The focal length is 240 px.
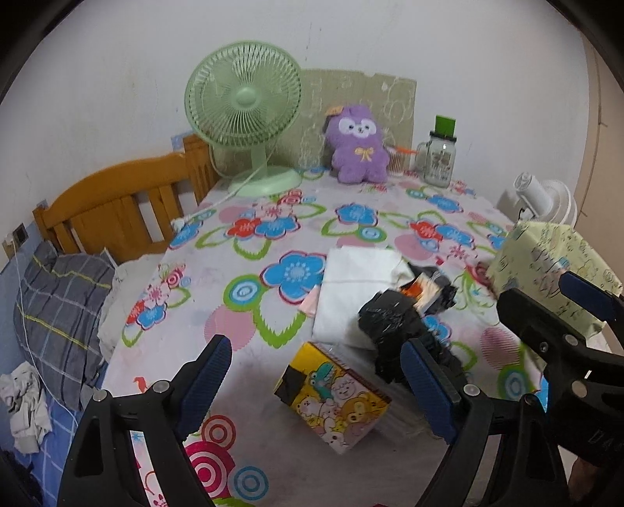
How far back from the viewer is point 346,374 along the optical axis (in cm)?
14.4

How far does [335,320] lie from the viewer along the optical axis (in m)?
0.20

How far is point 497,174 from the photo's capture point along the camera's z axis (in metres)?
0.63

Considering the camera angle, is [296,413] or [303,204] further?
[303,204]

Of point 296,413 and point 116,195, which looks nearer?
point 296,413

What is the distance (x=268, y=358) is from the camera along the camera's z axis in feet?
0.66

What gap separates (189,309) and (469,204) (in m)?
0.57

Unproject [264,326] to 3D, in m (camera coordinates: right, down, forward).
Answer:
(-0.050, 0.053, 0.230)

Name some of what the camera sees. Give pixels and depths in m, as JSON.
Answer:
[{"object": "yellow cartoon box", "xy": [330, 393], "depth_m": 0.143}]

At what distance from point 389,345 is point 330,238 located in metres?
0.22

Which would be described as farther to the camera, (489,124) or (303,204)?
(489,124)

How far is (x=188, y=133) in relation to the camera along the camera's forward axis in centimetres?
50.2

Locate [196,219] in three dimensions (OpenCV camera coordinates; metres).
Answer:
(-0.223, -0.100, 0.407)

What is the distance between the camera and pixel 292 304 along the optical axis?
0.25 m

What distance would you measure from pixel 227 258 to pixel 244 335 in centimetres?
13.2

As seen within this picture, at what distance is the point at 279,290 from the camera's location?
266mm

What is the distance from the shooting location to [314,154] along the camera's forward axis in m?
0.59

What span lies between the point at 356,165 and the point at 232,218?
0.29 metres
